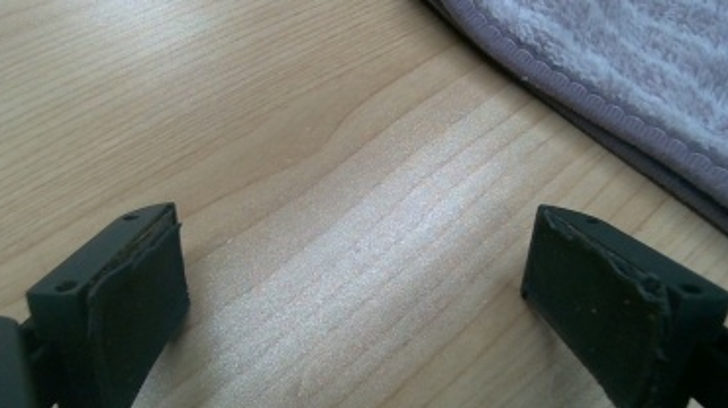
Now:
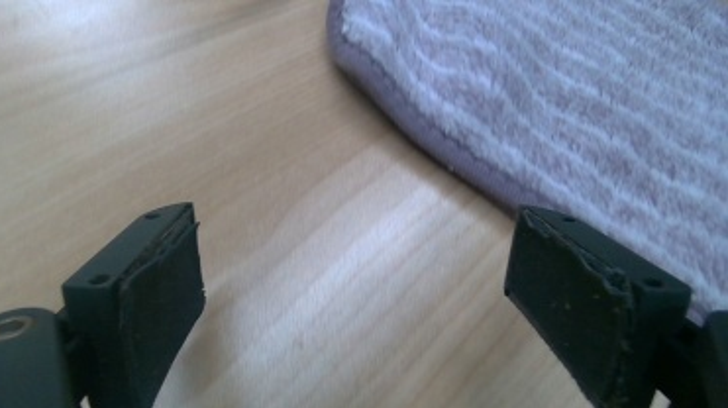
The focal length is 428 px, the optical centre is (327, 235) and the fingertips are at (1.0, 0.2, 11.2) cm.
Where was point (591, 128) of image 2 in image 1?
[691, 37]
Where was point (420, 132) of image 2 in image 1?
[492, 40]
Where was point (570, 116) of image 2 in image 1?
[665, 25]
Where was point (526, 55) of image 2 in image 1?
out of view
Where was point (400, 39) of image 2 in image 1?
out of view
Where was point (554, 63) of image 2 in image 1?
out of view
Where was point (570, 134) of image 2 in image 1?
[664, 44]
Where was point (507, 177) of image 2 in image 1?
[589, 87]
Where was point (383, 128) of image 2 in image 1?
[451, 37]
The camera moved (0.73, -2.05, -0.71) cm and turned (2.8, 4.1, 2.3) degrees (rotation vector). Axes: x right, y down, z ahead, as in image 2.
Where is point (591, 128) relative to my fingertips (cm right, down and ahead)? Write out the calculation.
In image 1: (691, 37)
Lens distortion: small
Without the rotation = (691, 37) rotated by (-2.8, -4.1, -2.3) degrees = (627, 59)
Shift in y = 59 - 128 = -69 px
Pixels from centre = 59 - 235 = -176 px
Depth = (focal length * move down - pixels from centre * move ahead) / shift = (428 * (-2.05) - (-176) * (-0.71)) / (-69) = (-877.4 - 124.96) / (-69) = -1002.36 / (-69) = 14.5 cm
Right of the camera = (x - centre x) * depth / focal length = (591 - 327) * 14.5 / 428 = 8.9 cm
Down from the camera = (y - centre y) * depth / focal length = (128 - 235) * 14.5 / 428 = -3.6 cm
From the fingertips = (right, down, depth) - fingertips = (8.9, -3.6, 14.5) - (1.0, 0.2, 11.2) = (7.9, -3.8, 3.3) cm
Between the fingers? no
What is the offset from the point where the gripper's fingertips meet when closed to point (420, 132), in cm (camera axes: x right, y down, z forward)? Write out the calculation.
In image 1: (492, 40)
Lens distortion: small
Without the rotation = (492, 40) rotated by (-2.8, -4.1, -2.3) degrees = (448, 63)
Shift in y = 63 - 132 = -69 px
Pixels from centre = 63 - 235 = -172 px
Depth = (focal length * move down - pixels from centre * move ahead) / shift = (428 * (-2.05) - (-172) * (-0.71)) / (-69) = (-877.4 - 122.12) / (-69) = -999.52 / (-69) = 14.5 cm
Right of the camera = (x - centre x) * depth / focal length = (420 - 327) * 14.5 / 428 = 3.2 cm
Down from the camera = (y - centre y) * depth / focal length = (132 - 235) * 14.5 / 428 = -3.5 cm
From the fingertips = (right, down, depth) - fingertips = (3.2, -3.5, 14.5) - (1.0, 0.2, 11.2) = (2.2, -3.7, 3.3) cm
Between the fingers? no
